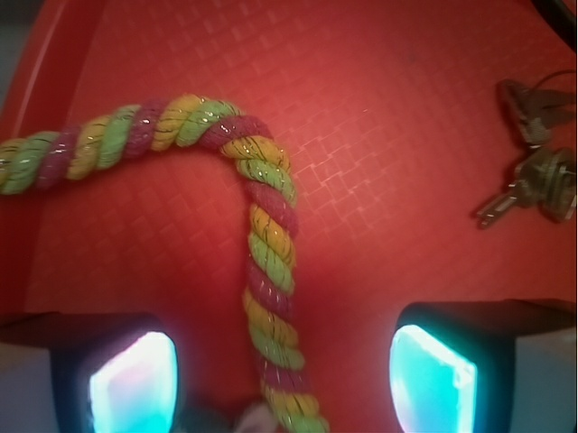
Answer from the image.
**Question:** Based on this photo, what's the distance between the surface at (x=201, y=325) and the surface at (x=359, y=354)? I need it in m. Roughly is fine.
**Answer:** Best guess: 0.07 meters.

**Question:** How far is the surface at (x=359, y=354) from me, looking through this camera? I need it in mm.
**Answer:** That's 122 millimeters.

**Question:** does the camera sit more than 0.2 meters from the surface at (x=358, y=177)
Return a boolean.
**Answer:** false

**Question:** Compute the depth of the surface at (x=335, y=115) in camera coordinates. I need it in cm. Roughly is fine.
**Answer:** 12 centimeters, roughly.

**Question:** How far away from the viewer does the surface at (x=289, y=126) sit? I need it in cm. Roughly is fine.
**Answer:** Roughly 12 centimeters.

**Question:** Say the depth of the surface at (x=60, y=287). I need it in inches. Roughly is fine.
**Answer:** That's 4 inches.

